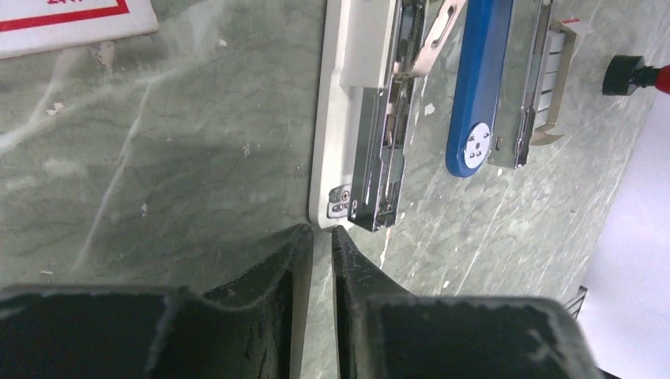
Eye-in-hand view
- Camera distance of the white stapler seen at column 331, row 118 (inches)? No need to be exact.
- Approx. 5 inches
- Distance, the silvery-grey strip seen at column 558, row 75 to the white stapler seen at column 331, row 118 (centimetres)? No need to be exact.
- Approx. 22 centimetres
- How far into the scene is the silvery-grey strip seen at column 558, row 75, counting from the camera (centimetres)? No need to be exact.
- Approx. 26 centimetres
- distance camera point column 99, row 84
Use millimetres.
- Approx. 90 millimetres
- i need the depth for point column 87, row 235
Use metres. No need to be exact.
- Approx. 0.10 metres
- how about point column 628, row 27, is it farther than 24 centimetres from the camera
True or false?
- True
